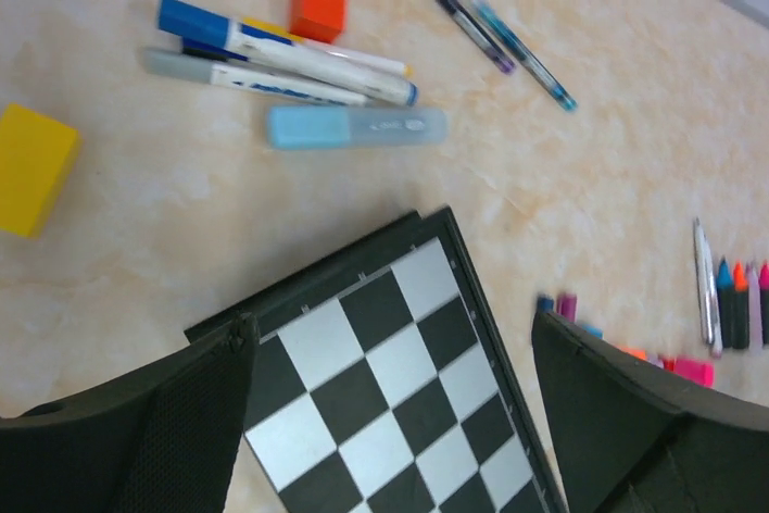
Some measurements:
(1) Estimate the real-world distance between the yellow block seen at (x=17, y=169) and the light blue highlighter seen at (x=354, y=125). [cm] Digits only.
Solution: 15.9
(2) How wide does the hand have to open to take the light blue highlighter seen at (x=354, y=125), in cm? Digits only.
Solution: 2.3
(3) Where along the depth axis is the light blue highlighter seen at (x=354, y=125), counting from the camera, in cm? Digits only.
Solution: 27.2
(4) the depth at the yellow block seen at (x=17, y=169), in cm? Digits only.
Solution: 18.9
